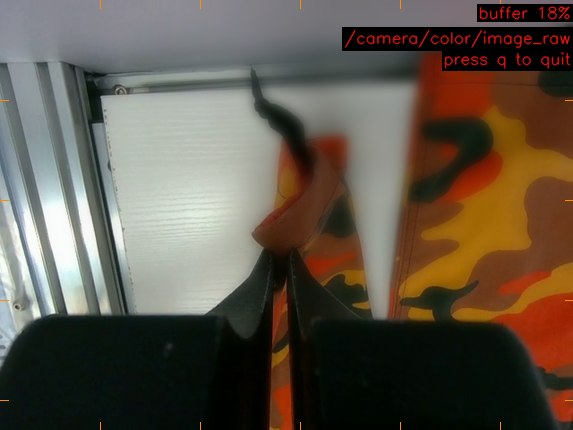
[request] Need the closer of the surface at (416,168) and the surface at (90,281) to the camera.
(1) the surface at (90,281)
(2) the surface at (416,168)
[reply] (2)
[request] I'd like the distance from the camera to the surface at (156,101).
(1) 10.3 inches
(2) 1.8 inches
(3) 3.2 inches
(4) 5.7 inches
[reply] (1)
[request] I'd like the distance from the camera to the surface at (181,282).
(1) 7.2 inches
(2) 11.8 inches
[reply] (2)
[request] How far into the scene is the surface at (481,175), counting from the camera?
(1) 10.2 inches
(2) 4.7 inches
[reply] (1)
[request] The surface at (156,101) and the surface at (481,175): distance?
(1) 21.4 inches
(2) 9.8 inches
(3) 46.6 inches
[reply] (2)
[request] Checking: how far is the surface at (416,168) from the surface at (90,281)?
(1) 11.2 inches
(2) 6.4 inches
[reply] (1)
